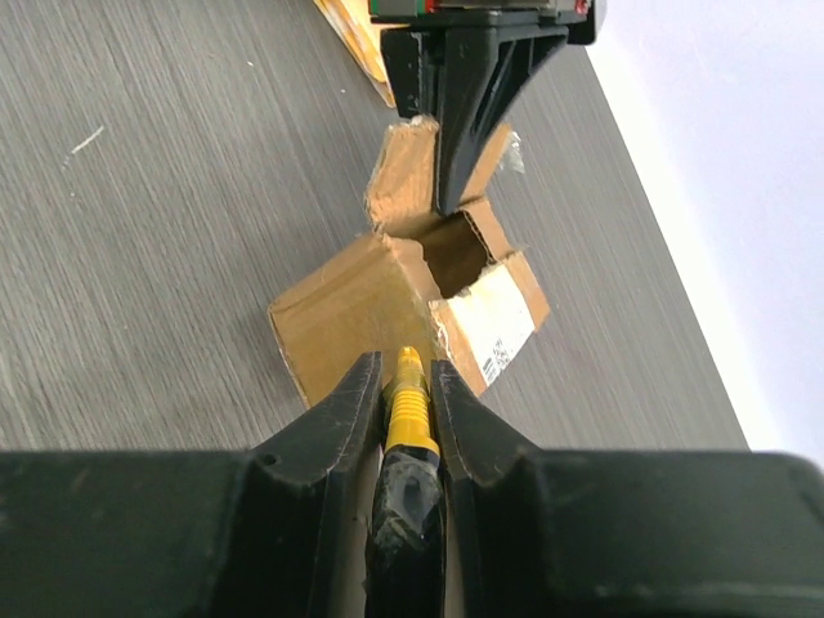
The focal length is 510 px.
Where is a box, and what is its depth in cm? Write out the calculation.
Position in the image: (461, 260)
Edge pixels: (284, 293), (508, 242)
Apparent span = √((508 - 284)² + (293 - 242)²) = 230 px
Real span ≈ 12.2 cm
Distance from the camera = focal length · real span / apparent span = 510 · 12.2 / 230 = 27.1 cm
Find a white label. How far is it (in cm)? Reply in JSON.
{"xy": [491, 309], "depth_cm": 22.7}
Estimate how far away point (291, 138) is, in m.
0.353
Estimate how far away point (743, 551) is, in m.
0.030
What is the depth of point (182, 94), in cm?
31.4
